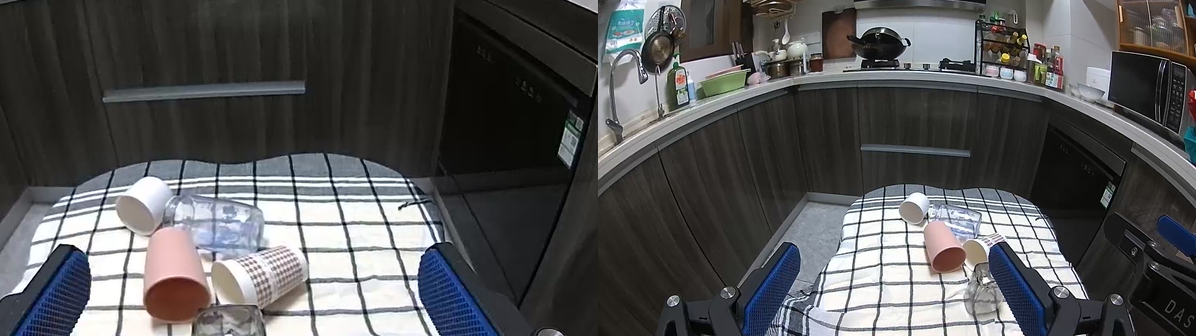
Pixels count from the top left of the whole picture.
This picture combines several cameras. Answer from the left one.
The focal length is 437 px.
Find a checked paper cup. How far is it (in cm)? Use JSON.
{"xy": [262, 275], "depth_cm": 44.0}
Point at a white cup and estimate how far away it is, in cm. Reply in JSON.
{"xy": [143, 204], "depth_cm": 56.2}
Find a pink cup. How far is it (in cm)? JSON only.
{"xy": [175, 276], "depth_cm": 42.3}
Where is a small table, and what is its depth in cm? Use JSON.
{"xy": [177, 169], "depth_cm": 74.0}
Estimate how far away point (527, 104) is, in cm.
69.6
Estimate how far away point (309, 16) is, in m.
1.097
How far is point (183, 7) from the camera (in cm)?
110.1
